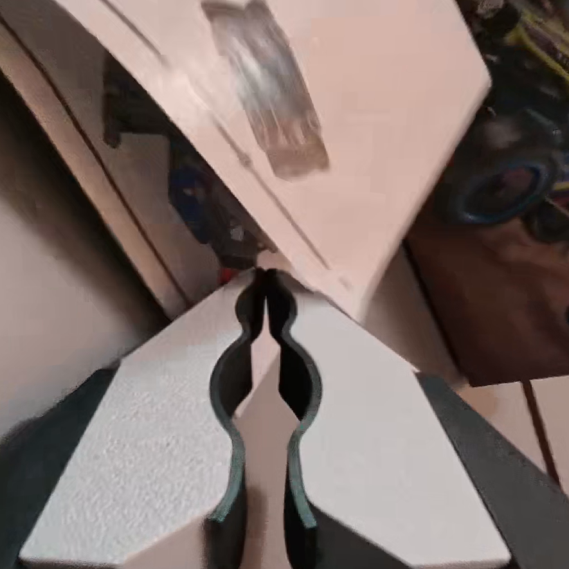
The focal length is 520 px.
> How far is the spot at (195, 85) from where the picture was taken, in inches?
Roughly 4.1 inches.
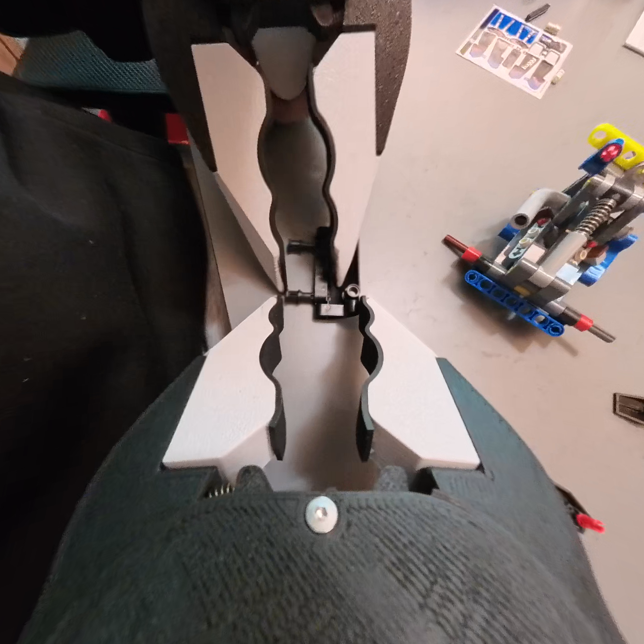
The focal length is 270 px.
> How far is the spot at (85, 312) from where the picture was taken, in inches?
Roughly 4.3 inches.
